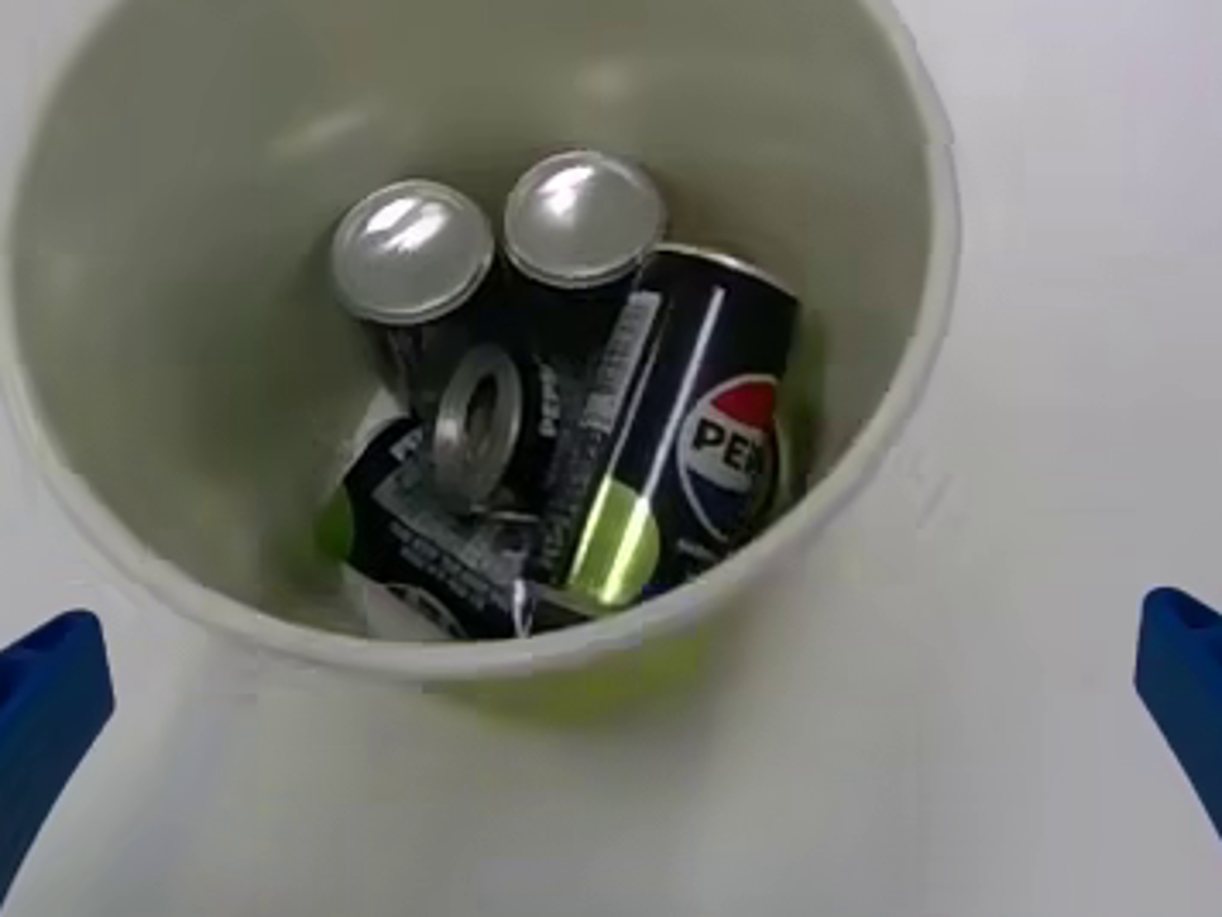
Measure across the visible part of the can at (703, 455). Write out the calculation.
True size: about 5.4 cm
Opposite edges: (585, 406), (772, 484)
Size in the image = sqrt((772 - 585)^2 + (484 - 406)^2) = 203 px
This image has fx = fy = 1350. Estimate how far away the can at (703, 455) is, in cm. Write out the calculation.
Distance = focal length * true size / size in the image = 1350 * 5.4 / 203 = 35.9 cm
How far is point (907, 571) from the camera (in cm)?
47.5
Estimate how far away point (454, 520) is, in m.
0.417
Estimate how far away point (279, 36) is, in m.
0.363
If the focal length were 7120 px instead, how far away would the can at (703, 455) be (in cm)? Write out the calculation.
Distance = focal length * true size / size in the image = 7120 * 5.4 / 203 = 189.4 cm
